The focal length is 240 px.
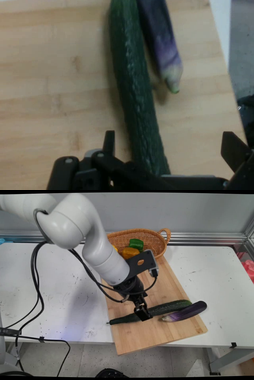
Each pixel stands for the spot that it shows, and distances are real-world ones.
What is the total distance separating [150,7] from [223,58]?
114 millimetres

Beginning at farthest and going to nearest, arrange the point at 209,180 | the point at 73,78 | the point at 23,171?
1. the point at 73,78
2. the point at 23,171
3. the point at 209,180

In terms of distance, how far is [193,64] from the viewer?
0.307 m

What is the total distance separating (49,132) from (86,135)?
4.3cm

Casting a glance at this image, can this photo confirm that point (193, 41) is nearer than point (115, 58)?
No

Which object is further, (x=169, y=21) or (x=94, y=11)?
(x=94, y=11)

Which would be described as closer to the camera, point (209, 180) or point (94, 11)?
point (209, 180)

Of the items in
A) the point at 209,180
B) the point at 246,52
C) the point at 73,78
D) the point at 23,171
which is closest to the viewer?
the point at 209,180

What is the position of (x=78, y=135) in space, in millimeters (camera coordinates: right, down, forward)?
(-57, 48, 279)

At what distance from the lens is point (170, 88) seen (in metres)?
0.270

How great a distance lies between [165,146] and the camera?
0.922 ft

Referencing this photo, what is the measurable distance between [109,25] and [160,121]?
0.136 m

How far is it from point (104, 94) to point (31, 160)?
110 millimetres

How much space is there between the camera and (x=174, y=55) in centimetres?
27.4

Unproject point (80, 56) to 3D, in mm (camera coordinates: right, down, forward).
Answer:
(-60, -48, 304)

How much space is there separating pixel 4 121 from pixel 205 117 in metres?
0.237

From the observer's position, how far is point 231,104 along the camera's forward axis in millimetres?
296

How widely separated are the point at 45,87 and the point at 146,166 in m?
0.151

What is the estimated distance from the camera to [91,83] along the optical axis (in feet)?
0.969

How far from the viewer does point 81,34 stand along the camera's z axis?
1.022 feet

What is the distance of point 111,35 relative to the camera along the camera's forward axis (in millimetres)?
293

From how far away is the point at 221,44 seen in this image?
319 mm

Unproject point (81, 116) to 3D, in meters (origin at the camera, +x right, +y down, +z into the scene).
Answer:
(-0.054, 0.026, 0.285)
